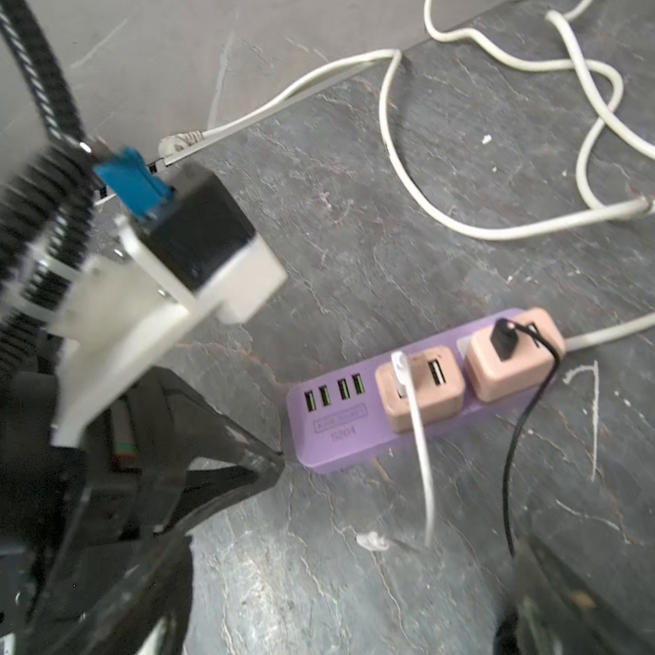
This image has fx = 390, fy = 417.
Input: In the direction the gripper is pointing, how far off is the purple power strip at x=341, y=433?
Output: 115 millimetres
Input: Looking at the gripper, is the purple power strip at x=341, y=433 off to its left or its right?
Output: left
